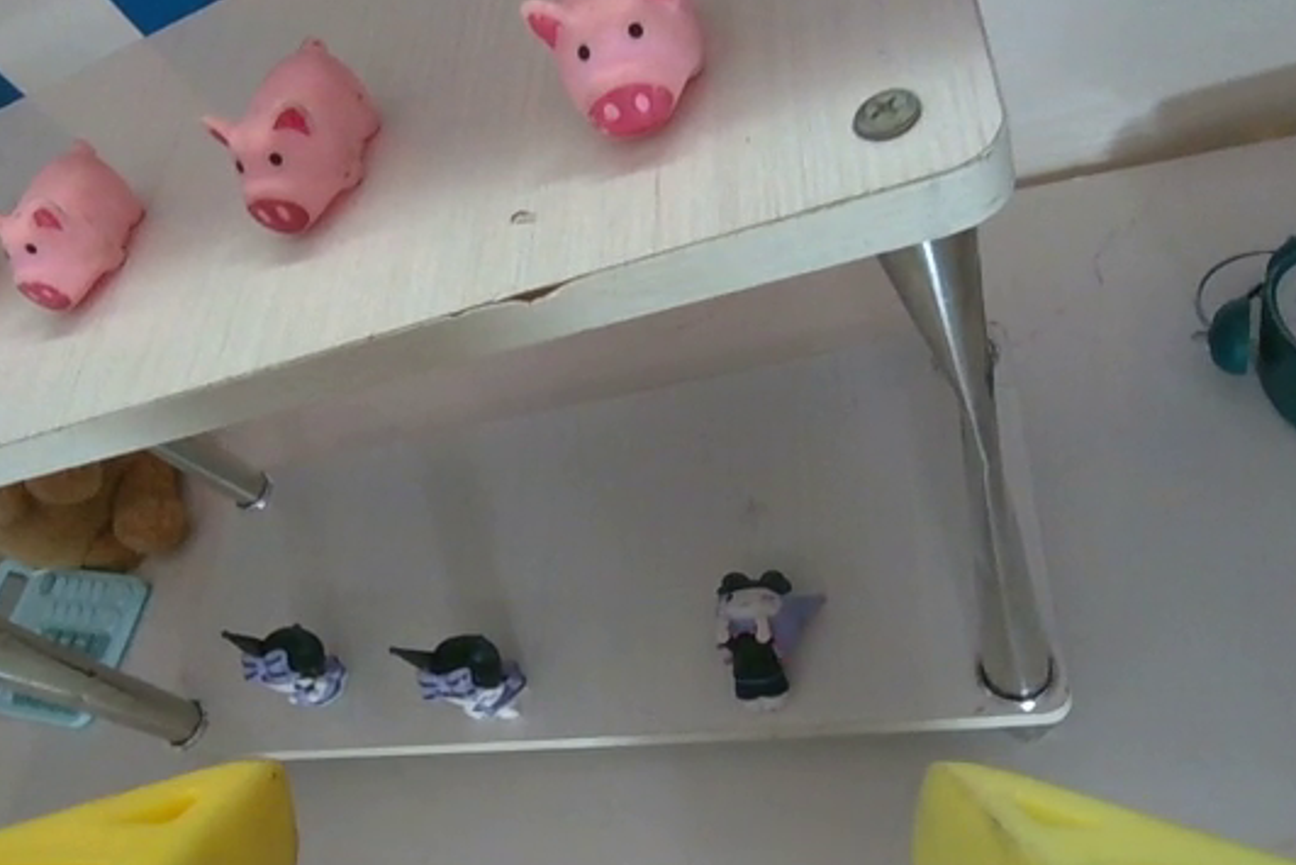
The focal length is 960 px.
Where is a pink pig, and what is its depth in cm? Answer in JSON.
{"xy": [300, 137], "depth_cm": 22.9}
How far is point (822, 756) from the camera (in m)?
0.469
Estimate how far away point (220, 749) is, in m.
0.553
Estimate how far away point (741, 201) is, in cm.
18.2
